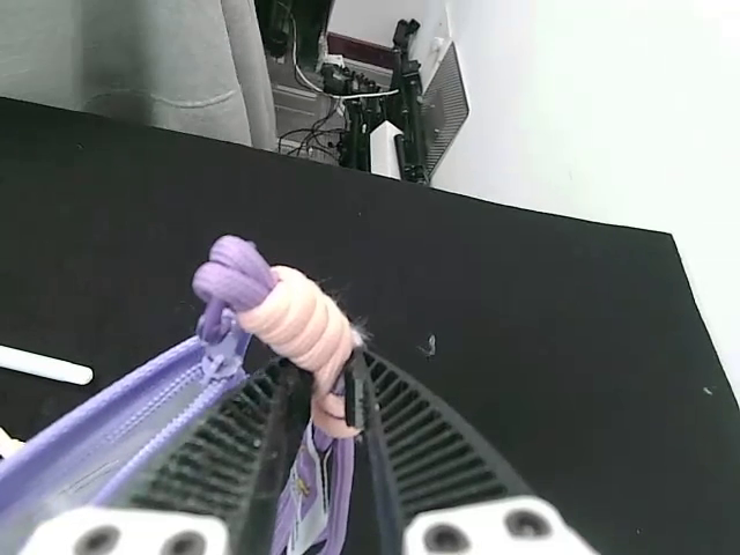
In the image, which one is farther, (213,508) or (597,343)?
(597,343)

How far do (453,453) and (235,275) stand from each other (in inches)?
2.13

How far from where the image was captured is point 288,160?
0.483m

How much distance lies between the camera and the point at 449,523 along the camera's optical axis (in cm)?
7.8

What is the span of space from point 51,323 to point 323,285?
19.0 cm

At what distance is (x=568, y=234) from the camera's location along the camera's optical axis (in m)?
0.534

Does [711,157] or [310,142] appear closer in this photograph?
[711,157]

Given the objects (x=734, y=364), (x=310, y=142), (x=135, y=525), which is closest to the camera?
(x=135, y=525)

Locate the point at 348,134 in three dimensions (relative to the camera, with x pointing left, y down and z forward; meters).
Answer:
(0.039, -0.395, 1.511)

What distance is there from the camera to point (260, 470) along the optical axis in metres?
0.094

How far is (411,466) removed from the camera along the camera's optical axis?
0.093 m

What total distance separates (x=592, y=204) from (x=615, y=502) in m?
0.482

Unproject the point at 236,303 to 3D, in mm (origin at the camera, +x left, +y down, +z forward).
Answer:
(26, 7, 107)

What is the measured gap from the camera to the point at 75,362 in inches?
13.39

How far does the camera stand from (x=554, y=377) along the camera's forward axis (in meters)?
0.434

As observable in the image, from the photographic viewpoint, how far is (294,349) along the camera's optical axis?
0.388 ft

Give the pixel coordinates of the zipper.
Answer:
(128,405)

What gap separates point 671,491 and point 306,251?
0.343 meters
